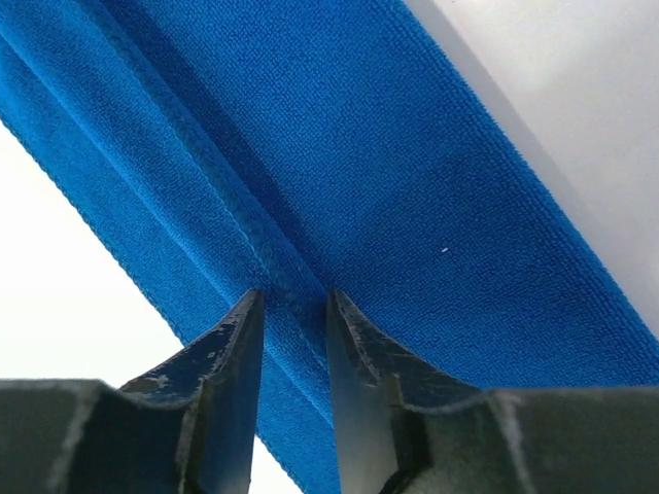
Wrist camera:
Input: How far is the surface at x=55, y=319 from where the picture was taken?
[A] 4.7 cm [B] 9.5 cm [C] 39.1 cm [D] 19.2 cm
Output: [D] 19.2 cm
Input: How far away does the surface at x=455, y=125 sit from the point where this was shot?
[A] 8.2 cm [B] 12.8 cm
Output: [B] 12.8 cm
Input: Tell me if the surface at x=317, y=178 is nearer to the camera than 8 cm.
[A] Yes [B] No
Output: [B] No
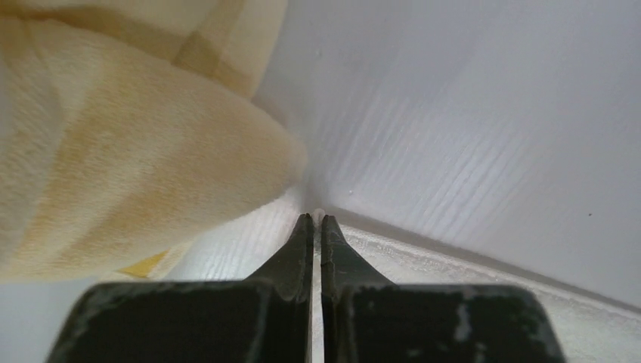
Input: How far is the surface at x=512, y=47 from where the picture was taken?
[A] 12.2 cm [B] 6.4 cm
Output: [A] 12.2 cm
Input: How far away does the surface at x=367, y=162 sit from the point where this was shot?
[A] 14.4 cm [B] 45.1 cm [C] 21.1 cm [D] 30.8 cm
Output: [A] 14.4 cm
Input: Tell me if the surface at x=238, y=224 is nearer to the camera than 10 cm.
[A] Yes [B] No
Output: [B] No
